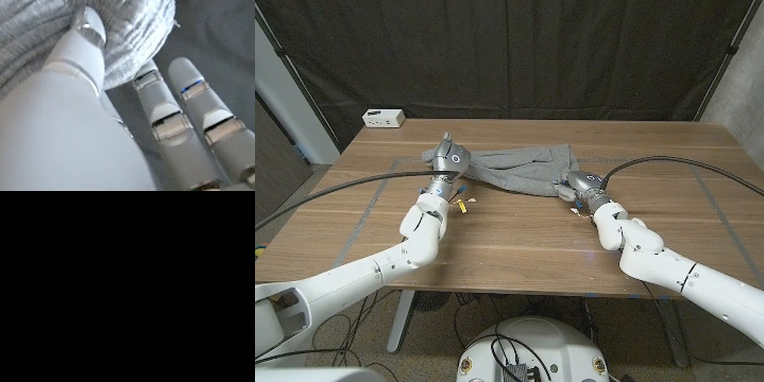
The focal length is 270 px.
the spot at 248,6 camera distance: 49.6 cm.
the spot at 122,44 camera distance: 13.4 cm.
the spot at 124,69 camera distance: 13.8 cm.
the spot at 27,31 camera distance: 13.0 cm.
the spot at 62,17 camera distance: 13.6 cm.
the spot at 232,27 camera distance: 50.1 cm.
